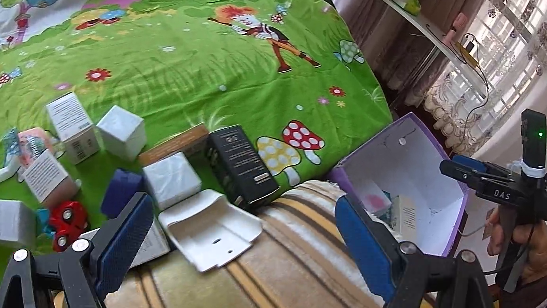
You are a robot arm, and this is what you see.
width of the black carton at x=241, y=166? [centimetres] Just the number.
5.0

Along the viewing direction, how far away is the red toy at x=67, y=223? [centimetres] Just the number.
15.9

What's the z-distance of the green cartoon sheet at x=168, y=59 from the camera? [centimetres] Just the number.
36.5

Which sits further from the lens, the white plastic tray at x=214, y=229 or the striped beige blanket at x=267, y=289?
white plastic tray

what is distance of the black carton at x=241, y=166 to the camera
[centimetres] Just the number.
23.5

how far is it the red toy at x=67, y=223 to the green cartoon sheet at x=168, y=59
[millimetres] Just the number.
283

